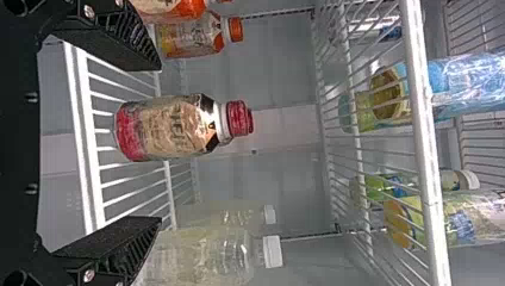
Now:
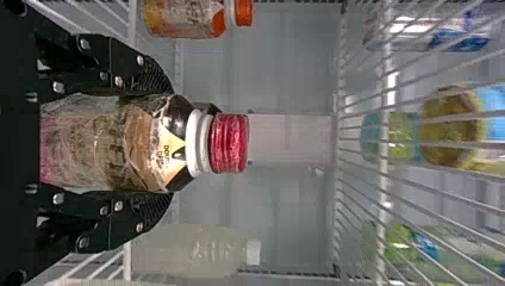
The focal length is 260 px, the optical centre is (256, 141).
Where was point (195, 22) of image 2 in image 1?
[201, 44]
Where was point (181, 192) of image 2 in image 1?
[201, 184]
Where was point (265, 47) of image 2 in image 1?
[253, 54]
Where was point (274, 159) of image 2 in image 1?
[274, 144]
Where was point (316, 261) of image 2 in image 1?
[321, 224]
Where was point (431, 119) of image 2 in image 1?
[375, 90]
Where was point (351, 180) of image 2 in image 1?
[338, 151]
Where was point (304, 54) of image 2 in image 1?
[286, 56]
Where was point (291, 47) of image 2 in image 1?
[274, 51]
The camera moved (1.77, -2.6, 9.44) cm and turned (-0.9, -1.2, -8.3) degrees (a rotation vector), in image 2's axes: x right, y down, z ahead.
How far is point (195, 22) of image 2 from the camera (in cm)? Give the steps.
Match in image 1: (201, 44)
Lens distortion: small
Without the rotation = (201, 44) rotated by (0.9, 1.2, 8.3) degrees = (221, 33)
Disparity in x = 221 - 195 = 26 px
Pixels from centre = 221 - 256 = -35 px
Depth = (focal length * move right - pixels from centre * move ahead) / disparity = (260 * 1.77 - (-35) * 9.44) / 26 = (460.2 - (-330.4)) / 26 = 790.6 / 26 = 30.4 cm
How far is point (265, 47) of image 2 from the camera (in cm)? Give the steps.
Match in image 1: (253, 54)
Lens distortion: small
Without the rotation = (253, 54) rotated by (0.9, 1.2, 8.3) degrees = (271, 50)
Disparity in x = 271 - 265 = 6 px, too small to triangulate
Estimated depth ≈ 45.2 cm
